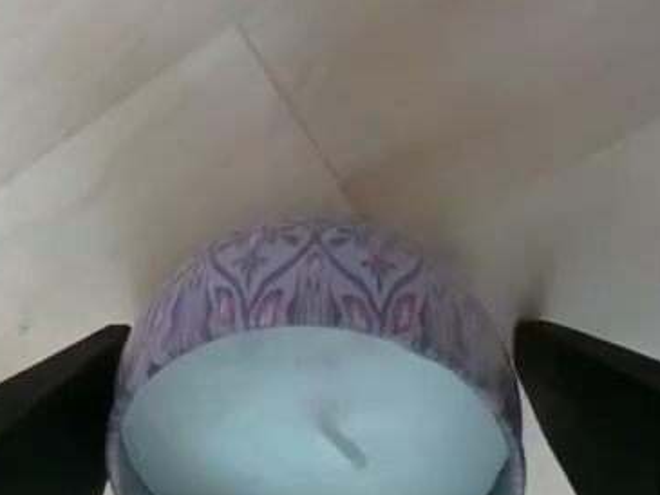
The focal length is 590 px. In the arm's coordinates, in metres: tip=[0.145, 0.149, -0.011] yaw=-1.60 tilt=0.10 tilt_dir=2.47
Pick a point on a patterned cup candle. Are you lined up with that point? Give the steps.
Patterned cup candle: pixel (319, 396)
Going straight down, the gripper lands at: (322, 341)
Gap right in the picture ≈ -0.001 m
Gap up in the picture ≈ 0.007 m, ignoring height (the point only appears below the landing spot because of the viewpoint)
Picture right, in the arm's axes = (cos(yaw), sin(yaw)) = (cos(-1.60), sin(-1.60)) = (-0.029, -1.000)
Picture up, in the arm's axes = (-sin(yaw), cos(yaw)) = (1.000, -0.029)
Move = gap right × picture right + gap up × picture up = -0.001 × (-0.029, -1.000) + 0.007 × (1.000, -0.029) = (0.007, 0.001) m
Target = tip + move = (0.145, 0.149) + (0.007, 0.001) = (0.152, 0.150) m
Length of the move = √(0.007² + 0.001²) = 0.007 m
Lined up (within 0.02 m)? 0.007 < 0.02, so yes
